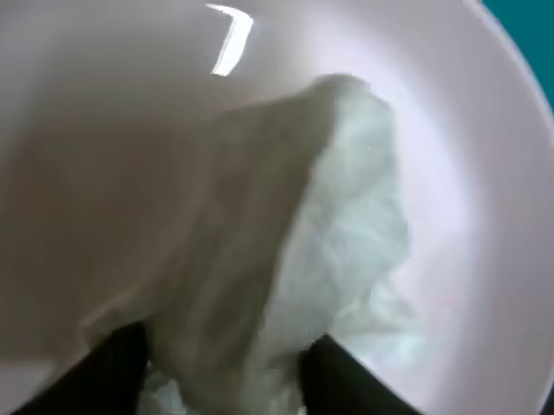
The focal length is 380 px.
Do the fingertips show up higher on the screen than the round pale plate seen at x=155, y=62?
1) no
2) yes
1
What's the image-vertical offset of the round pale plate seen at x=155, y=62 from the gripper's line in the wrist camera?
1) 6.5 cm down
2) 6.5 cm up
2
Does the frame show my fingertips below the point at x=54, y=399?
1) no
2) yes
1
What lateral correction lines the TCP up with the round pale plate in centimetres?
1.4 cm left
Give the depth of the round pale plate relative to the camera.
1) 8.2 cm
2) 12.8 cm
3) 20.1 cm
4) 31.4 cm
1
